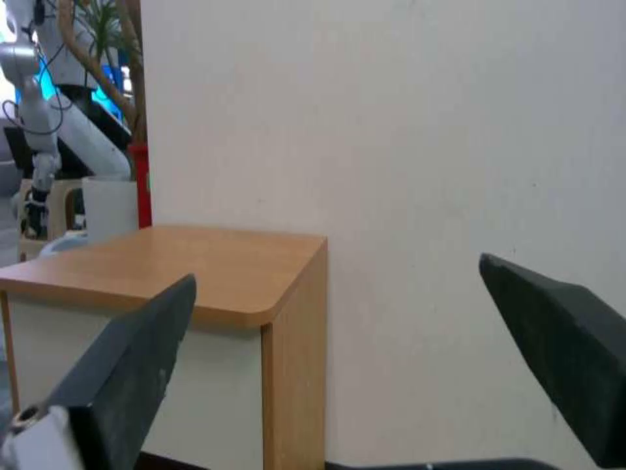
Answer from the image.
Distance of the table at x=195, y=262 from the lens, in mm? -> 477 millimetres
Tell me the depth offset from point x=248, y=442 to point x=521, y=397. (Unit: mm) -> 239 millimetres
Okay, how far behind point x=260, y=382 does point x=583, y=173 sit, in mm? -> 176 millimetres
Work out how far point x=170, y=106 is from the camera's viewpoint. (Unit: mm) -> 682 millimetres
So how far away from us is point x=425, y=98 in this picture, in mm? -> 568 millimetres
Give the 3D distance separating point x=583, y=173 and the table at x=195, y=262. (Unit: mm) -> 650 millimetres
